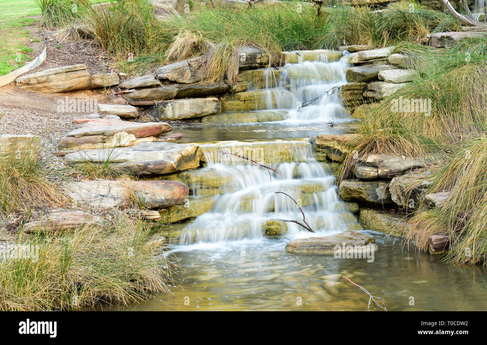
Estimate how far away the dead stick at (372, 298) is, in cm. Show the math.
Edges: (342, 276), (385, 302)
Actual size ≈ 39.3 cm
Apparent size = √((385 − 342)² + (302 − 276)²) = 50 px
Focal length ≈ 420 px
Distance = focal length × actual size / apparent size = 420 × 39.3 / 50 = 330.1 cm
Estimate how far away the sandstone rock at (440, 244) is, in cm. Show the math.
Edges: (428, 244), (449, 244)
Actual size ≈ 21.0 cm
Apparent size = 449 − 428 = 21 px
Distance = focal length × actual size / apparent size = 420 × 21.0 / 21 = 420.0 cm
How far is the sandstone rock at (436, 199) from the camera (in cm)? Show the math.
Edges: (424, 197), (450, 193)
Actual size ≈ 28.0 cm
Apparent size = √((450 − 424)² + (197 − 193)²) = 26 px
Distance = focal length × actual size / apparent size = 420 × 28.0 / 26 = 452.3 cm
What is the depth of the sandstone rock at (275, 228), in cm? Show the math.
Edges: (262, 227), (288, 228)
Actual size ≈ 31.1 cm
Apparent size = √((288 − 262)² + (228 − 227)²) = 26 px
Distance = focal length × actual size / apparent size = 420 × 31.1 / 26 = 502.4 cm
